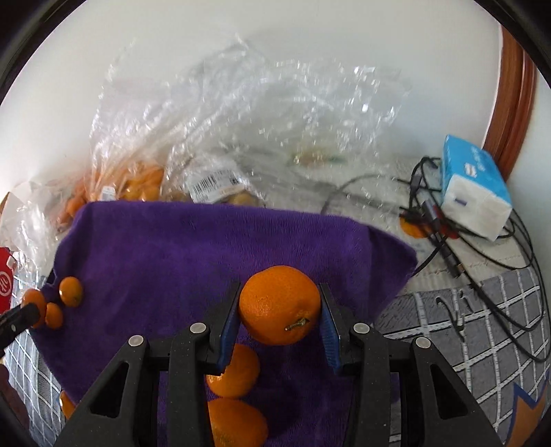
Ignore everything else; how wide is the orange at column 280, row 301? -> It measures about 38 mm.
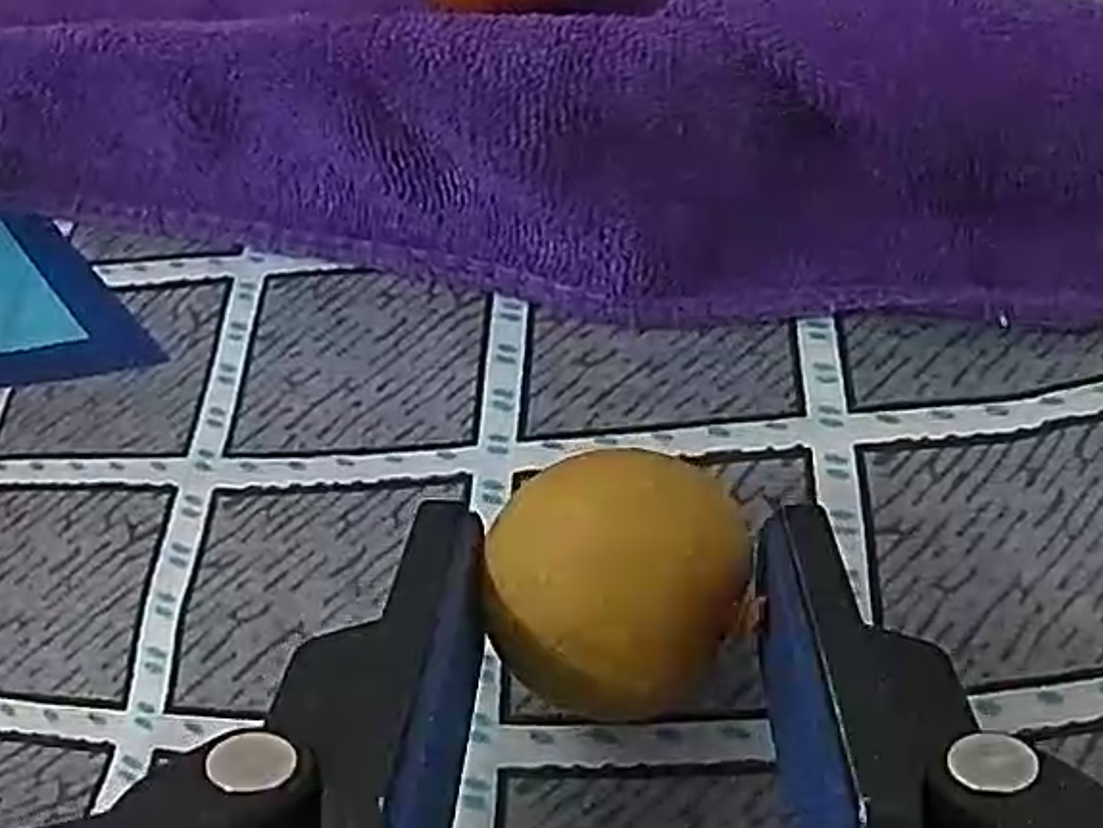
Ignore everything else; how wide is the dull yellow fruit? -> It measures about 25 mm.
